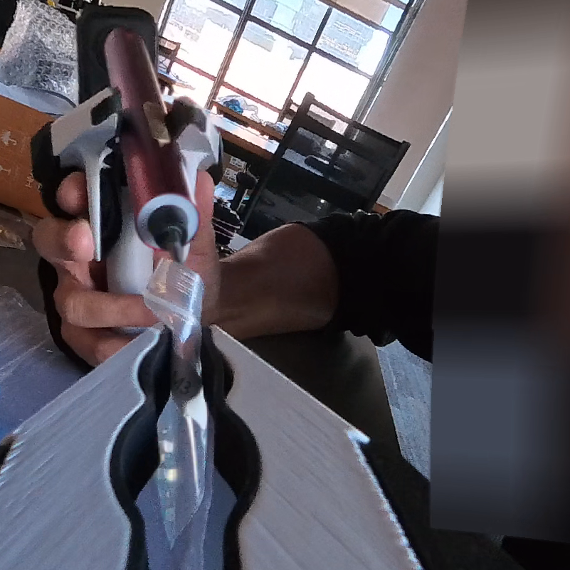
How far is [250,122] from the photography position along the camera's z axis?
13.767ft

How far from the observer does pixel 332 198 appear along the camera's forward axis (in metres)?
2.485

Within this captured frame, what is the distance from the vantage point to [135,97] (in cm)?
22.6

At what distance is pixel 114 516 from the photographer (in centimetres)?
7.3

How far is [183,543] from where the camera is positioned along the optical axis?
231 mm

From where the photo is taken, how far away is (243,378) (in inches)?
4.35

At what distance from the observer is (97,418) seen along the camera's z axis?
93 millimetres

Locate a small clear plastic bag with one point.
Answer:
(178, 330)

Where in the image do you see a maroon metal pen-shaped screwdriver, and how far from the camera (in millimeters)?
(150, 145), 197 millimeters
